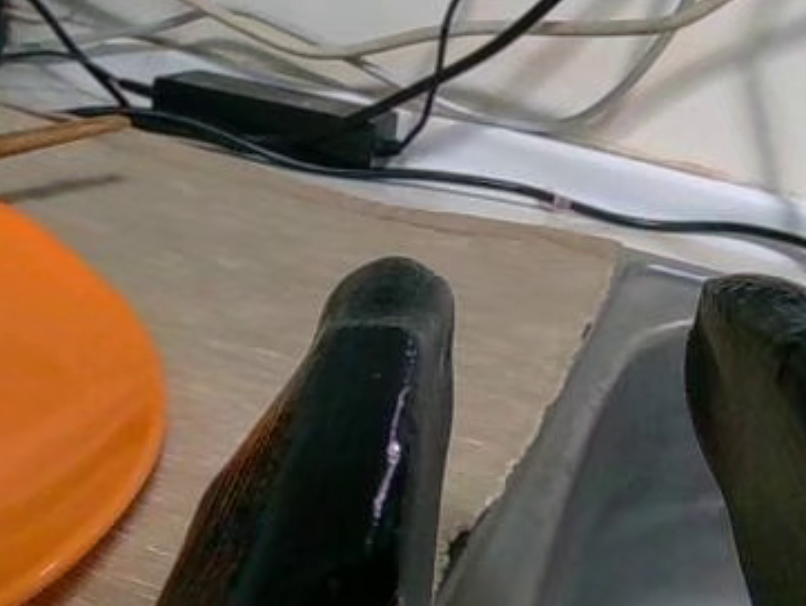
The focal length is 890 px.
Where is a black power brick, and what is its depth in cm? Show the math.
Position in the image: (299, 123)
Opposite edges: (151, 91), (390, 146)
Size in pixels = √((390 − 151)² + (146 − 91)²) = 245 px
Real size ≈ 14.4 cm
Distance = focal length × real size / size in pixels = 890 × 14.4 / 245 = 52.3 cm
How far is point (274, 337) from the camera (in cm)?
27.8
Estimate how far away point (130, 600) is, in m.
0.159
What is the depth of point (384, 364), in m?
0.075
